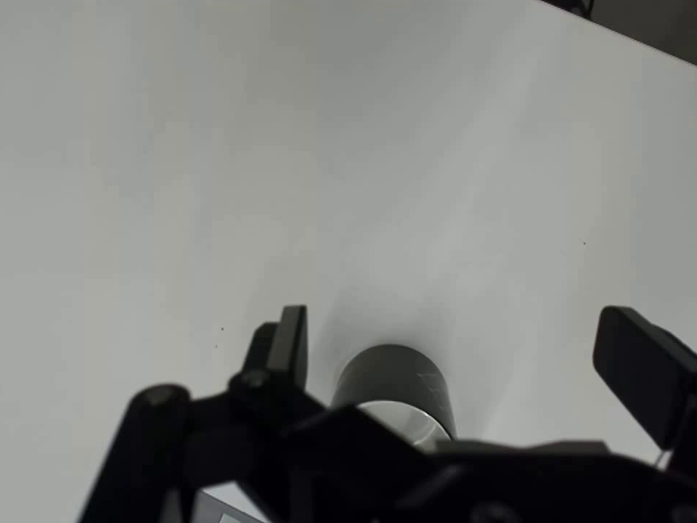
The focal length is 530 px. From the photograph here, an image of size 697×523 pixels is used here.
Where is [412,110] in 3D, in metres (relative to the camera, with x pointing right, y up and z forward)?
(0.043, 0.102, 0.358)

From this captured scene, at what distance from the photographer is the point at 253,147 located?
0.377 metres

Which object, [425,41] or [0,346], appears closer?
[425,41]

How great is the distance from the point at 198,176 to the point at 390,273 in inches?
6.11

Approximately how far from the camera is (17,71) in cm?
39.3

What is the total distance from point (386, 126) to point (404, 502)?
1.025 ft

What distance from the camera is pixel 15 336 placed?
42.5 centimetres

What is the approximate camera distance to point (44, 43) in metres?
0.388

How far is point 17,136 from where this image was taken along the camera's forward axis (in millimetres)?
400

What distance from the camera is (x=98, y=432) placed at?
1.394 ft

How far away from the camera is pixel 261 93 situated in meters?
0.371

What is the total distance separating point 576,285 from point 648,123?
113mm

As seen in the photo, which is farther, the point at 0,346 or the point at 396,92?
the point at 0,346

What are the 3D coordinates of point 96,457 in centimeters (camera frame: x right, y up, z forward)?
(-20.2, -15.7, 42.8)

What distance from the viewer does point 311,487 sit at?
0.311ft

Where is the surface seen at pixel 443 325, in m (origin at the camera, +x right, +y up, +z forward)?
(0.067, -0.045, 0.376)

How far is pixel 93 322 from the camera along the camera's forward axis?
41.3cm

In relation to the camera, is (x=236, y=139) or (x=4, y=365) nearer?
(x=236, y=139)

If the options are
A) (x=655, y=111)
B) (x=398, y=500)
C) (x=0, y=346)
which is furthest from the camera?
(x=0, y=346)

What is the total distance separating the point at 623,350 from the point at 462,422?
0.256m

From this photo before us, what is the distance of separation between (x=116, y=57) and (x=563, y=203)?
12.87 inches

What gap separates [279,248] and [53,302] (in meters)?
0.187

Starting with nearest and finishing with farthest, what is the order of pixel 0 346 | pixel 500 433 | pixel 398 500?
pixel 398 500
pixel 500 433
pixel 0 346
